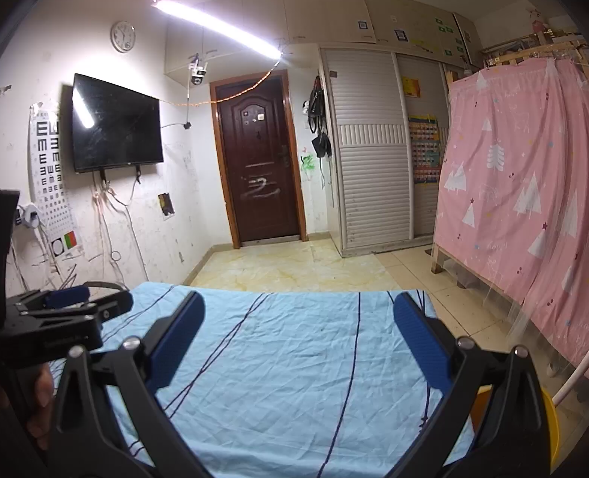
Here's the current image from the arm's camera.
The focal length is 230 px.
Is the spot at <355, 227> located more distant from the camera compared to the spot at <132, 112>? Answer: yes
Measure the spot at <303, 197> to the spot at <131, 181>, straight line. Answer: around 1.81 m
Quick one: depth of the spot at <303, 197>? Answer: around 2.58 m
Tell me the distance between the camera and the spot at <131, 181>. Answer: around 1.23 m
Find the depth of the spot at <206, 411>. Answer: around 0.17 m
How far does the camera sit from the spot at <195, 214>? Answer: around 2.34 m
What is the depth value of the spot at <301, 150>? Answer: around 2.40 m
